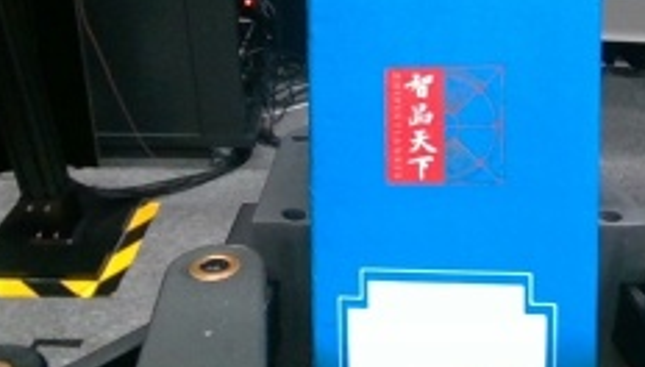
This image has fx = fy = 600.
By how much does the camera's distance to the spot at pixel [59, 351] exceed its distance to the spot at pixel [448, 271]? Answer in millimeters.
approximately 1163mm

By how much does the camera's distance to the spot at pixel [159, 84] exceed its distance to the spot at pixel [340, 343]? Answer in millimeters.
approximately 1524mm

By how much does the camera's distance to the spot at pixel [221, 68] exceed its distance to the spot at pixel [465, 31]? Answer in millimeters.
approximately 1507mm

